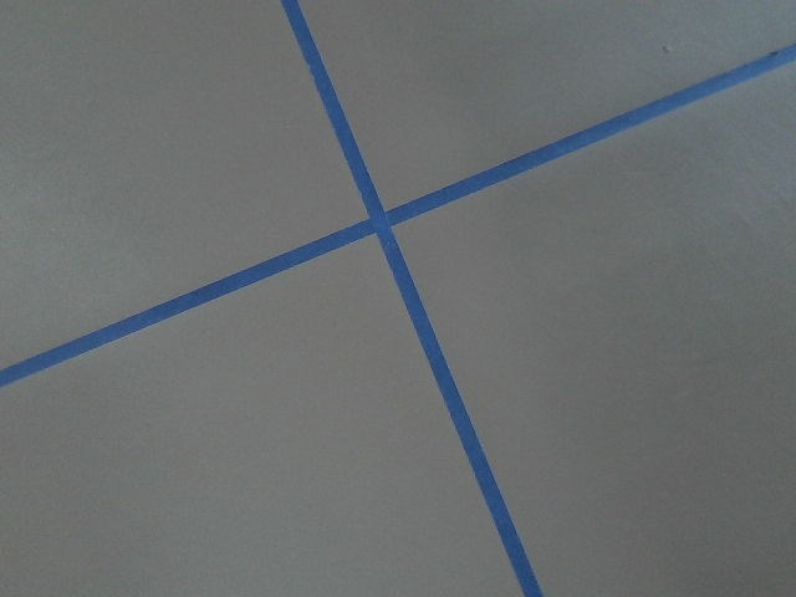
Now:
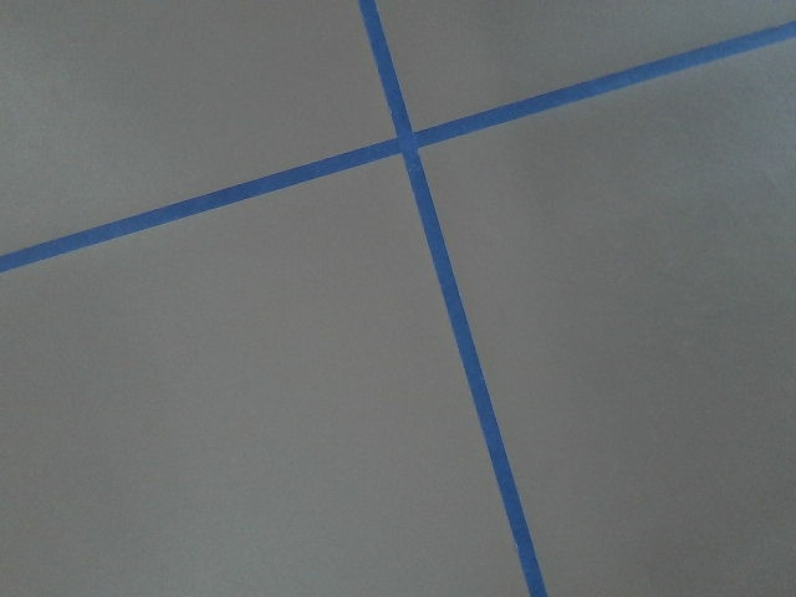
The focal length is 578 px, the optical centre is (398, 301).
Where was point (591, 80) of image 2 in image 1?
[553, 143]
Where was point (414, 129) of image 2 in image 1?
[386, 209]
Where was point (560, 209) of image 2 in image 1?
[539, 272]
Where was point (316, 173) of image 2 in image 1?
[293, 261]
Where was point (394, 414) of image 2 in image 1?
[396, 497]
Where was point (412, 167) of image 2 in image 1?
[387, 245]
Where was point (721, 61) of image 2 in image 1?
[679, 111]
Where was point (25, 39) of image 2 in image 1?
out of view
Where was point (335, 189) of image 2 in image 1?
[313, 275]
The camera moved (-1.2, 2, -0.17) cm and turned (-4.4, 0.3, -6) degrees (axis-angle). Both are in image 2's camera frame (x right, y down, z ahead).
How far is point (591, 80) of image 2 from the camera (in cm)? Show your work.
Match in image 1: (553, 143)
Lens distortion: small
Without the rotation = (553, 143) rotated by (4.4, -0.3, 6) degrees = (572, 112)
Shift in y = 112 - 80 = 32 px
Pixels from centre = 112 - 301 = -189 px
Depth = (focal length * move down - pixels from centre * move ahead) / shift = (578 * 2 - (-189) * (-0.17)) / 32 = (1156 - 32.13) / 32 = 1123.87 / 32 = 35.1 cm
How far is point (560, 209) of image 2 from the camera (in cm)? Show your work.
Match in image 1: (539, 272)
Lens distortion: small
Without the rotation = (539, 272) rotated by (4.4, -0.3, 6) degrees = (541, 242)
Shift in y = 242 - 209 = 33 px
Pixels from centre = 242 - 301 = -59 px
Depth = (focal length * move down - pixels from centre * move ahead) / shift = (578 * 2 - (-59) * (-0.17)) / 33 = (1156 - 10.03) / 33 = 1145.97 / 33 = 34.7 cm
